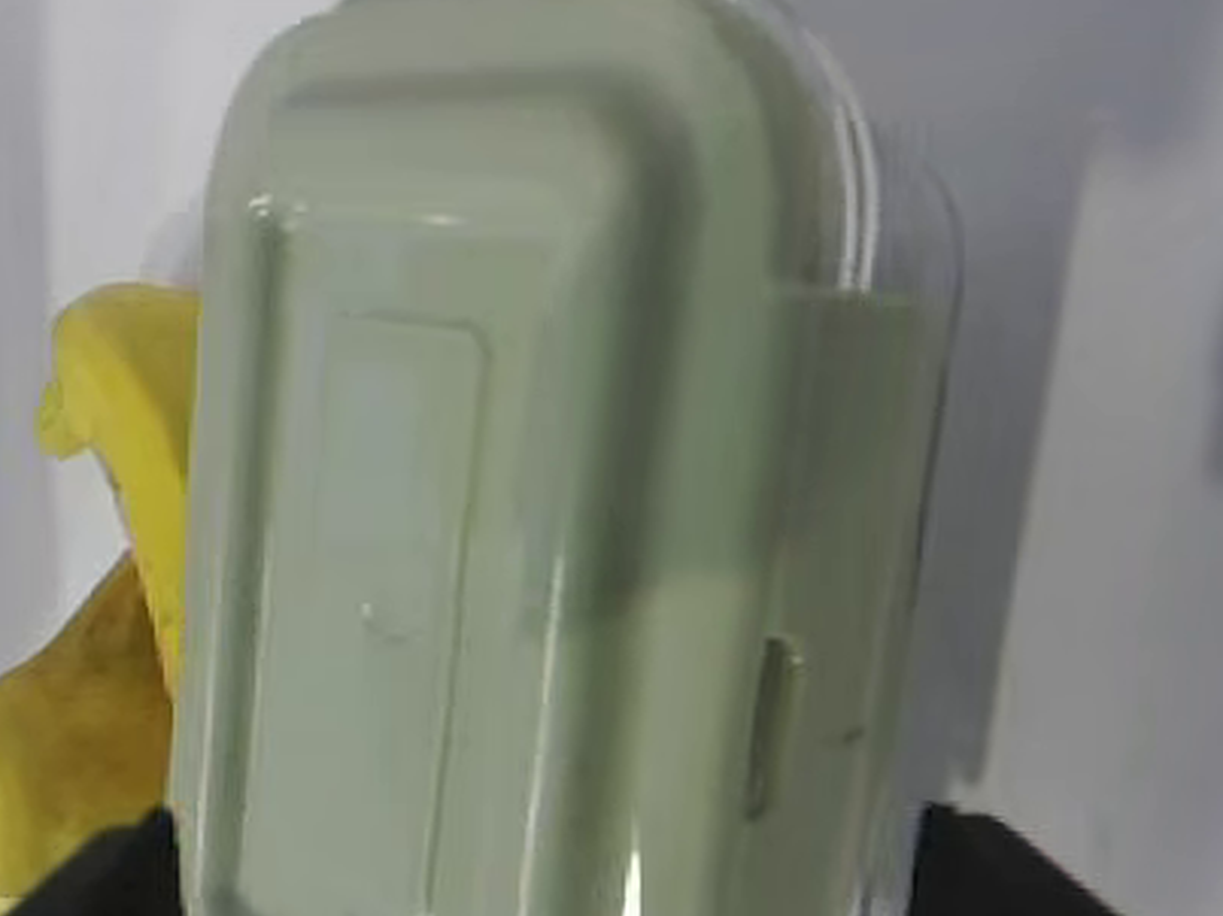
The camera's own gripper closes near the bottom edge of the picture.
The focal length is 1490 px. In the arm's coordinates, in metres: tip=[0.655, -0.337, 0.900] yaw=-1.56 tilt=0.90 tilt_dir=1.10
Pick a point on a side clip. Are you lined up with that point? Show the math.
Side clip: at (784, 723)
Where the gripper would land, going straight down: (788, 849)
Offset right in the image ≈ 0.000 m
Offset up in the image ≈ 0.012 m
Image right, in the arm's axes = (cos(yaw), sin(yaw)) = (cos(-1.56), sin(-1.56)) = (0.011, -1.000)
Image up, in the arm's axes = (-sin(yaw), cos(yaw)) = (1.000, 0.011)
Move = offset right * image right + offset up * image up = 0.000 * (0.011, -1.000) + 0.012 * (1.000, 0.011) = (0.012, 0.000) m
Goal = tip + move = (0.655, -0.337) + (0.012, 0.000) = (0.667, -0.337) m
Length of the move = sqrt(0.012^2 + 0.000^2) = 0.012 m
Lined up (within 0.02 m)? 0.012 < 0.02, so yes
